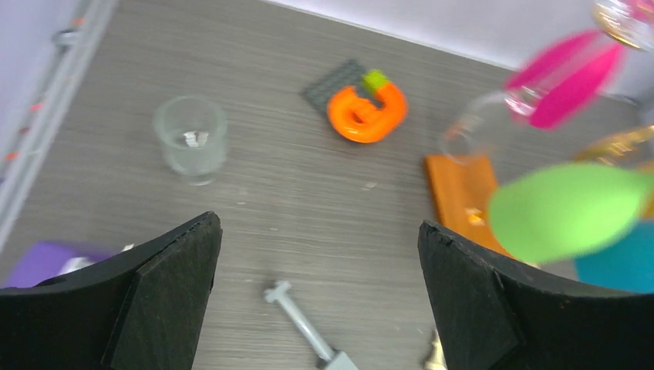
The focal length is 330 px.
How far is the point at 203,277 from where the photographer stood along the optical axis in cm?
12.9

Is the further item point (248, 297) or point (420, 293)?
point (420, 293)

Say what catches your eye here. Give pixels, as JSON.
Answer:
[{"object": "clear tumbler", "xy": [190, 139]}]

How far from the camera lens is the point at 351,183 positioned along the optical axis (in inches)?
19.75

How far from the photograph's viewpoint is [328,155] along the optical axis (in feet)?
1.669

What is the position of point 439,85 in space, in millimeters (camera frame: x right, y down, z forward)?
(214, -189, 628)

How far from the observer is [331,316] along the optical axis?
16.65 inches

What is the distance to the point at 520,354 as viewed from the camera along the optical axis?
0.240 feet

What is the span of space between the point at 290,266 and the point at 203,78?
309 mm

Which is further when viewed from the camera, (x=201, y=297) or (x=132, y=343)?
(x=201, y=297)

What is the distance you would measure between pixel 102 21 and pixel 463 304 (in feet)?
2.006

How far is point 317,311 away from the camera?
0.421 meters

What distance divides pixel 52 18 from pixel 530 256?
70.2 centimetres

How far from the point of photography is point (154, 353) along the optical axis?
0.302 feet

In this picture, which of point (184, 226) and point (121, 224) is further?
point (121, 224)

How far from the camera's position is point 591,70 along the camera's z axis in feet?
1.102

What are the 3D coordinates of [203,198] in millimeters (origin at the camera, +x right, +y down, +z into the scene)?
(-162, 17, 436)

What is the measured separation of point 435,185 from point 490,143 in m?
0.136
